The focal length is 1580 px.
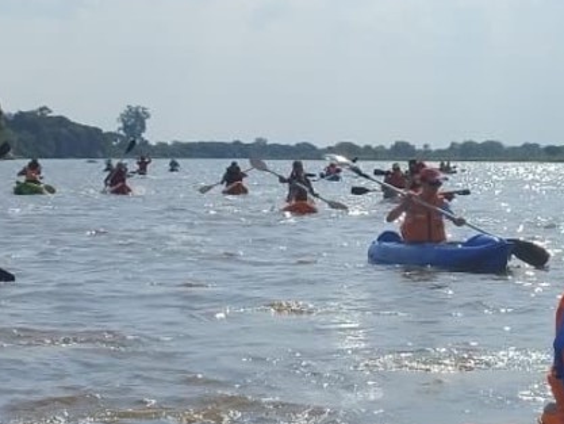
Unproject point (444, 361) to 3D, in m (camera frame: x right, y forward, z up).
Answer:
(1.11, 10.74, -1.02)

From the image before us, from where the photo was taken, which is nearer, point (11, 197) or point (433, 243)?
point (433, 243)

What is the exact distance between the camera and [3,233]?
82.1ft

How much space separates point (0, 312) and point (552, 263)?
839cm

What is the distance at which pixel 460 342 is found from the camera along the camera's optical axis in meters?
11.7

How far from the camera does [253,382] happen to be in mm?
9648

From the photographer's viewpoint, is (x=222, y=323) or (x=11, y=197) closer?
(x=222, y=323)

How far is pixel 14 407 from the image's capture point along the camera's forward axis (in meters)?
8.68

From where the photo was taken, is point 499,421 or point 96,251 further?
point 96,251

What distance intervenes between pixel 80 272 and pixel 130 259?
224 centimetres

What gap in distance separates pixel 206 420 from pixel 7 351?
2.81 m

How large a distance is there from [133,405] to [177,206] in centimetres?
2708

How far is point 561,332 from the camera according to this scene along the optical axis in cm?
563

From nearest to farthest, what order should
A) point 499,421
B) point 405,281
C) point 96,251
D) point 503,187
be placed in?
point 499,421, point 405,281, point 96,251, point 503,187

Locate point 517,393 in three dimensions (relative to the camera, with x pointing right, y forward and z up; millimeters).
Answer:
(1425, 9447, -1097)

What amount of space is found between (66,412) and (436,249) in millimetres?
8773

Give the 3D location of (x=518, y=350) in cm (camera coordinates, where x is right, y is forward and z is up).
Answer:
(171, 1128, -99)

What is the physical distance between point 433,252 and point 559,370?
11185 millimetres

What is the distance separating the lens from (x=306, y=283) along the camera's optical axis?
1638 cm

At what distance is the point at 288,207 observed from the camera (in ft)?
98.2

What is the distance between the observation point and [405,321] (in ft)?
42.4

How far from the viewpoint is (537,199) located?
47332 millimetres

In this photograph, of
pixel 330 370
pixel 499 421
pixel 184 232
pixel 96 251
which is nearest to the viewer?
pixel 499 421
